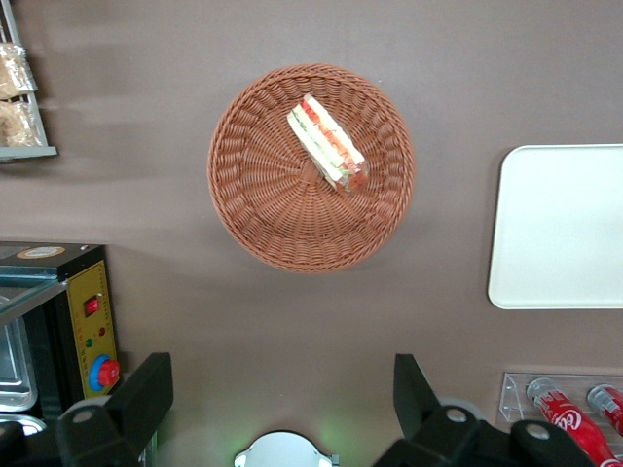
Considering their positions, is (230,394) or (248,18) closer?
(248,18)

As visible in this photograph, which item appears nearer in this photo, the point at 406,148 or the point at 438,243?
the point at 406,148

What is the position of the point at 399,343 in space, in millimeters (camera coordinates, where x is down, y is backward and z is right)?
(184, -659, 149)

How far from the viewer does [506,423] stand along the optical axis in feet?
2.257

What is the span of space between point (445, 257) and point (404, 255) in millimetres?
67

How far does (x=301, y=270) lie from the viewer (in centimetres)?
57.3

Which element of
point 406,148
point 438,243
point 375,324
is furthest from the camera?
point 375,324

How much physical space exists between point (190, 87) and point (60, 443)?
1.838 feet

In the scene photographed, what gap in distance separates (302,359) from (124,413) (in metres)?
0.588

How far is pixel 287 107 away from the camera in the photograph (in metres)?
0.555

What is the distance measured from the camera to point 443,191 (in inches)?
23.13

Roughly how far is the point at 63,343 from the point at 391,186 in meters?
0.533

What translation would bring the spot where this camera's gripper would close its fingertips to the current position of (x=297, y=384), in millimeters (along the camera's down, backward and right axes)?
(215, -525, -19)

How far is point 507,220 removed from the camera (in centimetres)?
59.3

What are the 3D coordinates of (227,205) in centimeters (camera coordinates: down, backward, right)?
(-4.9, -56.2, -12.9)

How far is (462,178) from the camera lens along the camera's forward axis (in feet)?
1.908

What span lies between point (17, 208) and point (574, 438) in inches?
37.74

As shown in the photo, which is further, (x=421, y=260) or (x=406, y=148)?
(x=421, y=260)

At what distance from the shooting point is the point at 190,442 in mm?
733

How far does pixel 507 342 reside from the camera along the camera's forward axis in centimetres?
65.0

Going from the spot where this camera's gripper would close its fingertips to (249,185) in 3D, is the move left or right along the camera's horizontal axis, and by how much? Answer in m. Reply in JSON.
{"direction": "left", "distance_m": 0.088}

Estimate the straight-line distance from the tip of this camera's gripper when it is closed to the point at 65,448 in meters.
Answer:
0.087

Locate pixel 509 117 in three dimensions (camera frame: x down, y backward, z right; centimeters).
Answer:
(-18.0, -55.6, 28.9)

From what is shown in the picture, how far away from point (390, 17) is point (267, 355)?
1.885 ft

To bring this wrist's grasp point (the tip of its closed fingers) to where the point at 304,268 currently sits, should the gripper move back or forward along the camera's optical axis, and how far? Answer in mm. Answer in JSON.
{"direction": "forward", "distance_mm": 409}

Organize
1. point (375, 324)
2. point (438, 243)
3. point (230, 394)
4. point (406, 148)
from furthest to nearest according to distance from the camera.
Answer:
point (230, 394), point (375, 324), point (438, 243), point (406, 148)

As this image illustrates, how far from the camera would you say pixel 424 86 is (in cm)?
55.0
